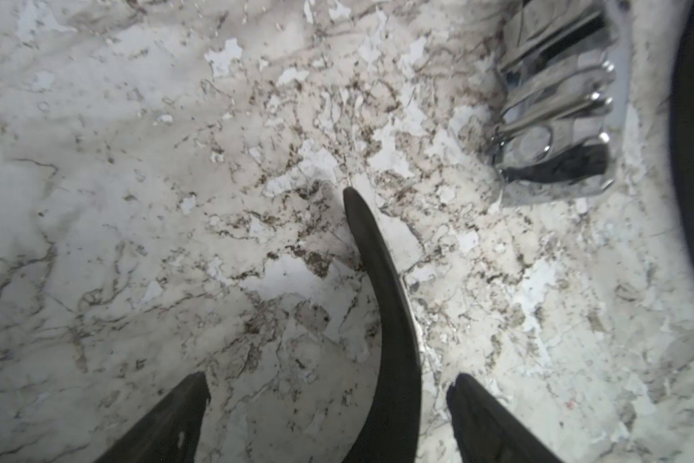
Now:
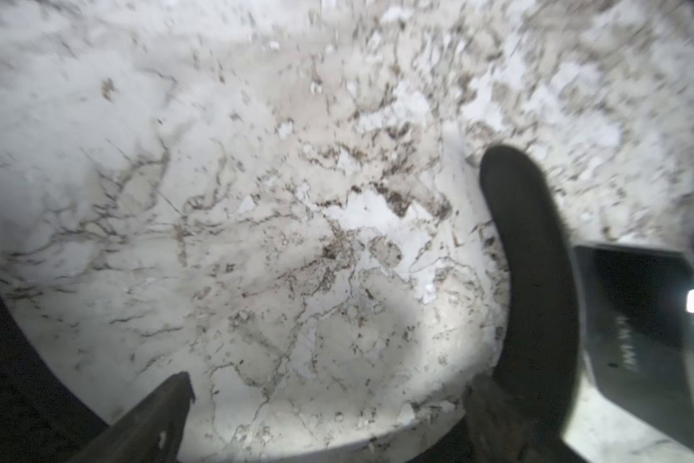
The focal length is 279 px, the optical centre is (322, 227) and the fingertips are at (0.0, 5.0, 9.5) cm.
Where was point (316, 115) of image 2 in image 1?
[220, 185]
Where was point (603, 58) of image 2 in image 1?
[491, 98]
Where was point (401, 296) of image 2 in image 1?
[334, 360]
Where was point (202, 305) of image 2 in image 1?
[111, 414]
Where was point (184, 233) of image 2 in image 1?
[81, 335]
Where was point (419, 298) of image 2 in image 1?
[353, 358]
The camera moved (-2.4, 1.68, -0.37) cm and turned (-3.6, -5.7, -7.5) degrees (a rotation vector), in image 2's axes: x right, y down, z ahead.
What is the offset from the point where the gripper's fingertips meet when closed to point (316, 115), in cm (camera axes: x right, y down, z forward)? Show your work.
In image 1: (220, 185)
Lens distortion: small
Corrected for the turn = (220, 185) rotated by (3.6, 5.7, 7.5) degrees = (257, 157)
Disparity in x = 257 - 316 = -59 px
Pixels from centre = 257 - 322 = -65 px
Depth = (focal length × move right - pixels from centre × move ahead) / disparity = (279 × (-2.4) - (-65) × (-0.37)) / (-59) = (-669.6 - 24.05) / (-59) = -693.65 / (-59) = 11.8 cm
Right of the camera ≈ -0.3 cm
Down from the camera ≈ -4.4 cm
Offset = (right, down, depth) - fingertips = (-0.3, -4.4, 11.8) - (0.0, 5.0, 9.5) = (-0.3, -9.4, 2.3) cm
Between the fingers? no
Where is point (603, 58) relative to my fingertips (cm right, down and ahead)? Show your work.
In image 1: (491, 98)
Lens distortion: small
Corrected for the turn = (491, 98) rotated by (3.6, 5.7, 7.5) degrees = (556, 93)
Disparity in x = 556 - 603 = -47 px
Pixels from centre = 556 - 322 = 234 px
Depth = (focal length × move right - pixels from centre × move ahead) / disparity = (279 × (-2.4) - 234 × (-0.37)) / (-47) = (-669.6 - (-86.58)) / (-47) = -583.02 / (-47) = 12.4 cm
Right of the camera ≈ 12.5 cm
Down from the camera ≈ -7.1 cm
Offset = (right, down, depth) - fingertips = (12.5, -7.1, 12.4) - (0.0, 5.0, 9.5) = (12.5, -12.1, 2.9) cm
Between the fingers? no
